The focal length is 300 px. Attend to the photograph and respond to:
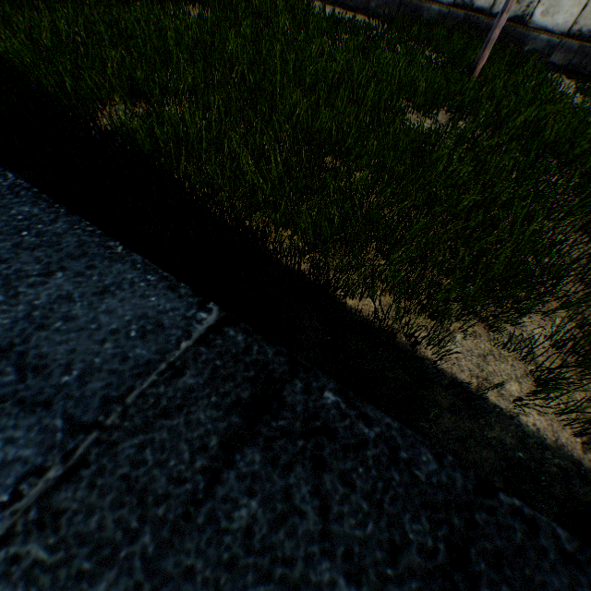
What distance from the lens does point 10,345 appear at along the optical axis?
2.08 m

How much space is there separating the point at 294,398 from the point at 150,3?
12043 mm

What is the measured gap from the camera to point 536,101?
7.34 m

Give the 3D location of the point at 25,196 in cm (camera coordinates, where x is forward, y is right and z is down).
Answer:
(296, -270, -99)

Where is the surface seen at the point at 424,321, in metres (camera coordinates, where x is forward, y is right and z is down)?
(3.42, 1.49, 0.30)

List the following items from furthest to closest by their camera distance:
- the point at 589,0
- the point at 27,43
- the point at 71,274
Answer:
the point at 589,0
the point at 27,43
the point at 71,274

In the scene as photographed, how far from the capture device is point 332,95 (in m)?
6.19

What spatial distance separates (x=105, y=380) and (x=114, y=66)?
6.13 metres

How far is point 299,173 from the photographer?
4363mm

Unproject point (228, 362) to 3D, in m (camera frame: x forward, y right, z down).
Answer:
(2.18, -0.49, 0.49)

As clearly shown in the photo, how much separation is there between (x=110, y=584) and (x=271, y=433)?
103 centimetres

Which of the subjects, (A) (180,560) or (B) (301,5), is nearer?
(A) (180,560)

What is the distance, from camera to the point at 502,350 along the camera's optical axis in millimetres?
3311

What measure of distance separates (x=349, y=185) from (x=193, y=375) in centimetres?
315

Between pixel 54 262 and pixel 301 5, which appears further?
pixel 301 5

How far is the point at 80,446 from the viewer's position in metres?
1.78

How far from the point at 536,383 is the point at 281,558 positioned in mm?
3018

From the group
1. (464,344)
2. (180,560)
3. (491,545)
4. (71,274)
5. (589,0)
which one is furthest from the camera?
(589,0)

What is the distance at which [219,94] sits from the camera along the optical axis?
569 centimetres

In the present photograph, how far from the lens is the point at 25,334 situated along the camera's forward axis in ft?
7.02

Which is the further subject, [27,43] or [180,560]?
[27,43]

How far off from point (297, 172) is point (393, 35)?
934 centimetres

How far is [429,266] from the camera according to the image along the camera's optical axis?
3865 millimetres
